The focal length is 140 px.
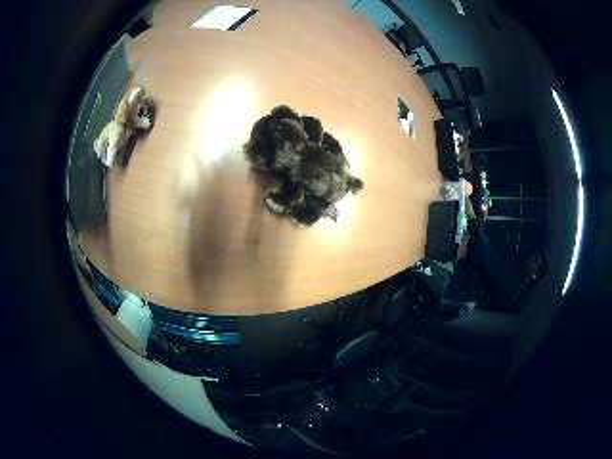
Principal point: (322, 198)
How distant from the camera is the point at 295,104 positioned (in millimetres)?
276

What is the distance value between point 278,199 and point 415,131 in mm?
742

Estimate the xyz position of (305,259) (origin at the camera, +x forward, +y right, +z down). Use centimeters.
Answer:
(29.8, -3.9, 14.2)

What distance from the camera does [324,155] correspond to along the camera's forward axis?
216 mm

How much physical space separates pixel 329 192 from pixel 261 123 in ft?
0.472

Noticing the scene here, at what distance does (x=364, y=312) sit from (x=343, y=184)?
2.173 meters

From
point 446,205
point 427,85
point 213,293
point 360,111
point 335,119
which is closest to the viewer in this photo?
point 213,293

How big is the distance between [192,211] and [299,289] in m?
0.272

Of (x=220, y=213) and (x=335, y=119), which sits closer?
(x=220, y=213)

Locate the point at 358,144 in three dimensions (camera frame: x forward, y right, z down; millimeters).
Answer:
(377, 98, -138)

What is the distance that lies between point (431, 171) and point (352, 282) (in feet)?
2.530

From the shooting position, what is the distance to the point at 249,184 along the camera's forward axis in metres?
0.236

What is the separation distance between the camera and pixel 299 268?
291mm

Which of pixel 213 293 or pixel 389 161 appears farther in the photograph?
pixel 389 161

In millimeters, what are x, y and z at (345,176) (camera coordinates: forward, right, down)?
(230, 36, -29)

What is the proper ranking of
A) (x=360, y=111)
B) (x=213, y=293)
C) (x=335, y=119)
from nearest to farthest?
1. (x=213, y=293)
2. (x=335, y=119)
3. (x=360, y=111)

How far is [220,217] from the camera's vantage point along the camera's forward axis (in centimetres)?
21.0

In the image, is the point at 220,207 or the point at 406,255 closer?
the point at 220,207

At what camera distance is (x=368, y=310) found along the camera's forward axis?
1.573m

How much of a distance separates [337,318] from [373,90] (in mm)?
2025

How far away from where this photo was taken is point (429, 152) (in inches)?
28.21

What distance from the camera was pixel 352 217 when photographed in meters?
0.371

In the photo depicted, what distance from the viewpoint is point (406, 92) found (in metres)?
0.582
